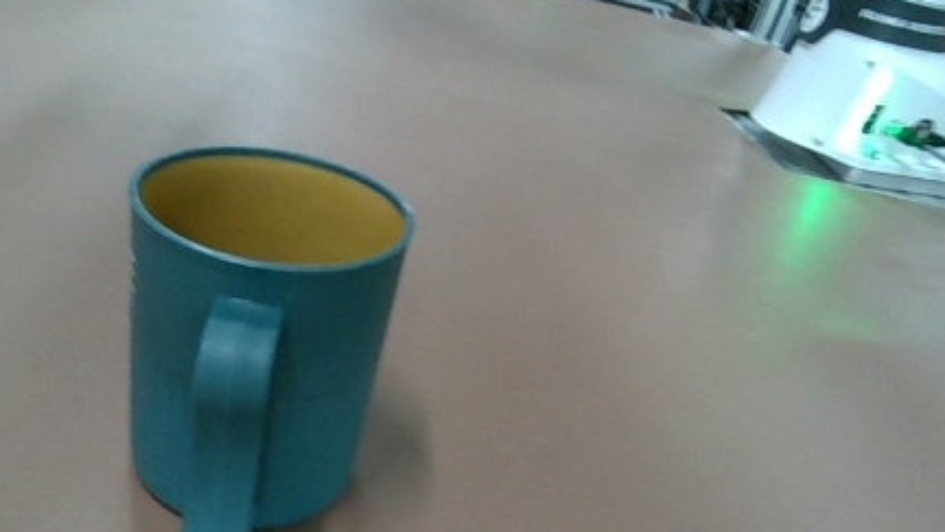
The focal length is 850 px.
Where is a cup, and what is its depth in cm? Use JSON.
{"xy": [222, 447], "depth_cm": 21.4}
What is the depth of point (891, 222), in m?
0.685
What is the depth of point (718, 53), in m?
1.180
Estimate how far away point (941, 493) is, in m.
0.362
